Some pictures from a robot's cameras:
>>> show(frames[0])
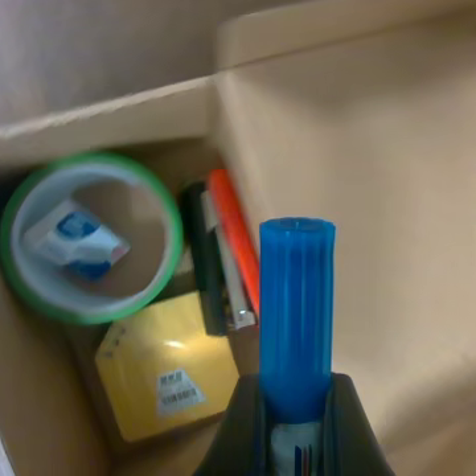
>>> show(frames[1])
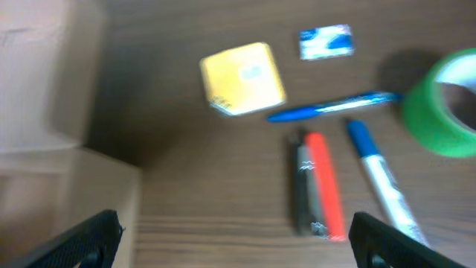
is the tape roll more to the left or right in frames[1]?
right
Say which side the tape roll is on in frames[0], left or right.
left
